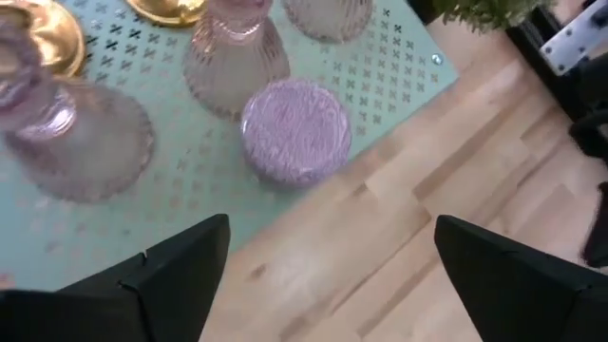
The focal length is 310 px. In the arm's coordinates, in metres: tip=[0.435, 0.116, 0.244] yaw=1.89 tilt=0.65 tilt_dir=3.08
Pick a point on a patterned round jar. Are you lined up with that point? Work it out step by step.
Patterned round jar: at (294, 124)
Going straight down, the gripper lands at: (256, 244)
Offset right in the picture: about -0.005 m, after correcting for the viewing angle (in raw pixels, the point is right of the landing spot)
Offset up in the picture: about 0.056 m
Picture right, in the arm's axes = (cos(yaw), sin(yaw)) = (cos(1.89), sin(1.89)) = (-0.314, 0.949)
Picture up, in the arm's axes = (-sin(yaw), cos(yaw)) = (-0.949, -0.314)
Move = offset right * picture right + offset up * picture up = -0.005 * (-0.314, 0.949) + 0.056 * (-0.949, -0.314) = (-0.052, -0.022) m
Goal = tip + move = (0.435, 0.116) + (-0.052, -0.022) = (0.383, 0.094) m
Distance to move = sqrt((-0.052)^2 + (-0.022)^2) = 0.056 m
Lined up (within 0.02 m)? 0.056 >= 0.02, so no
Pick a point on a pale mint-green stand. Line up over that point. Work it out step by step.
Pale mint-green stand: at (64, 238)
Going straight down, the gripper lands at: (256, 244)
Offset right in the picture: about -0.125 m
Offset up in the picture: about -0.001 m
Picture right, in the arm's axes = (cos(yaw), sin(yaw)) = (cos(1.89), sin(1.89)) = (-0.314, 0.949)
Picture up, in the arm's axes = (-sin(yaw), cos(yaw)) = (-0.949, -0.314)
Move = offset right * picture right + offset up * picture up = -0.125 * (-0.314, 0.949) + (-0.001) * (-0.949, -0.314) = (0.040, -0.118) m
Goal = tip + move = (0.435, 0.116) + (0.040, -0.118) = (0.475, -0.002) m
Distance to move = sqrt(0.040^2 + (-0.118)^2) = 0.125 m
Already lined up (within 0.02 m)? 0.125 >= 0.02, so no
